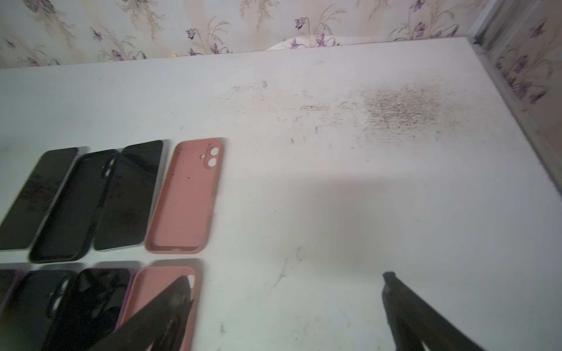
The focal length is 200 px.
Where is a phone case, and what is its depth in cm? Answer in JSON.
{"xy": [180, 225], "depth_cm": 24.7}
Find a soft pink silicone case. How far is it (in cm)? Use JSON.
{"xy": [153, 279], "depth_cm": 21.9}
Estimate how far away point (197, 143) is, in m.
0.305
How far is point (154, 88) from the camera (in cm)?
38.3
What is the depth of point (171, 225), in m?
0.249
